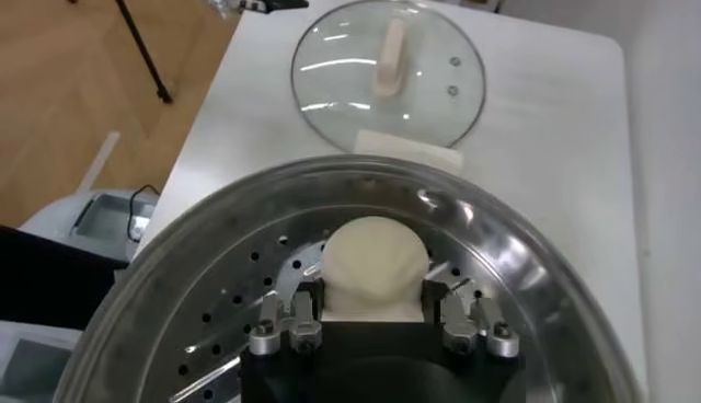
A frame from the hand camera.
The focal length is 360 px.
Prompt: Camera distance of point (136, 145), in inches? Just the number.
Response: 49.2

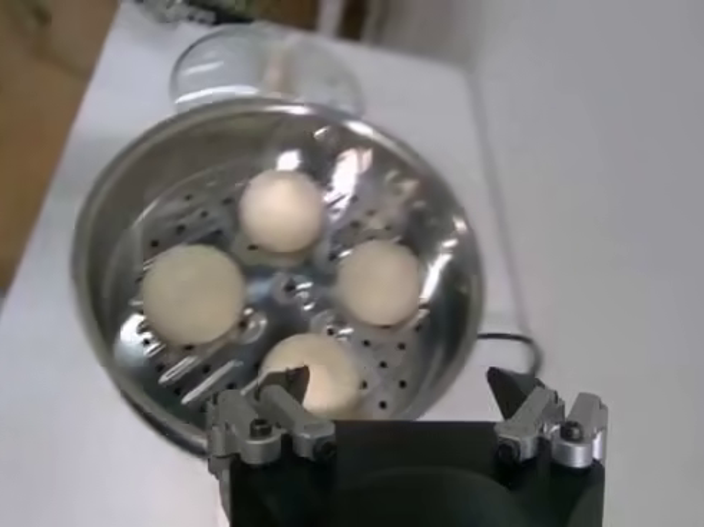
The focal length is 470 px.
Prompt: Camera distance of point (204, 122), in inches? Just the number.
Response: 15.9

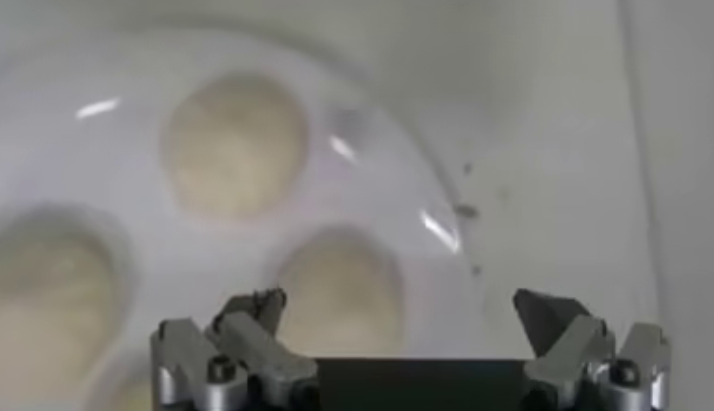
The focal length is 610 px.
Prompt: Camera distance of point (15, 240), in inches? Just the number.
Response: 12.7

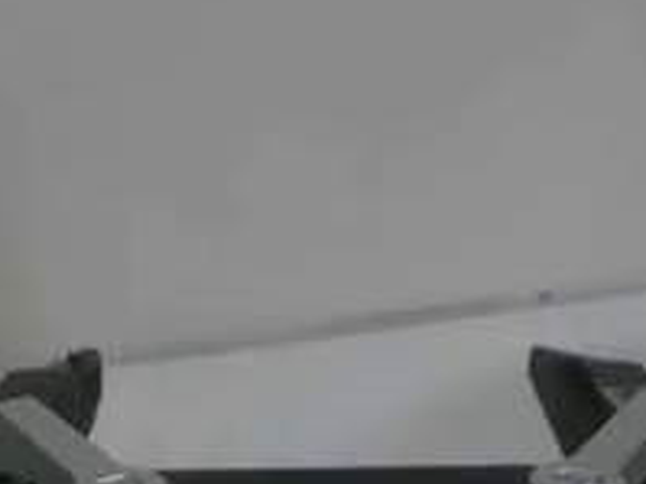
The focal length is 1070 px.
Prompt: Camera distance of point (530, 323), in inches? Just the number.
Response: 26.1

